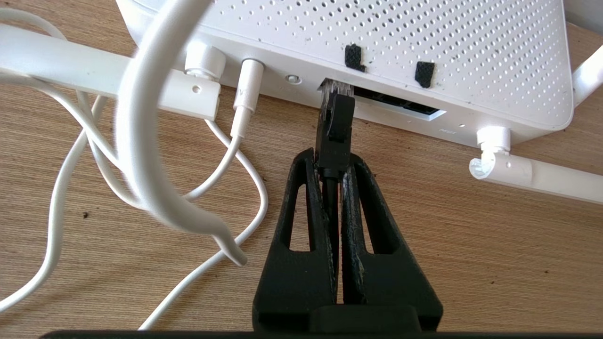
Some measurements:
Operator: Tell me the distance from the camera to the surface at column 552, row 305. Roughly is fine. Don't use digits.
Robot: Sixteen centimetres.
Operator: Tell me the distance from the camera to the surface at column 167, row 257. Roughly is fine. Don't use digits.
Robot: Twelve centimetres.
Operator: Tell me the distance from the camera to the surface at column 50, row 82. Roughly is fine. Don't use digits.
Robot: Ten centimetres.
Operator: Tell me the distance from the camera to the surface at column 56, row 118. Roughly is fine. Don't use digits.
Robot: Twelve centimetres.
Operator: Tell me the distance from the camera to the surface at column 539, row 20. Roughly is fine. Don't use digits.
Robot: Fifteen centimetres.
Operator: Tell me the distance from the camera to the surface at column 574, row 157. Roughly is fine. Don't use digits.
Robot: Nineteen centimetres.
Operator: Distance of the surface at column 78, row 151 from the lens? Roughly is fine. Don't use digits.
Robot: Eleven centimetres.
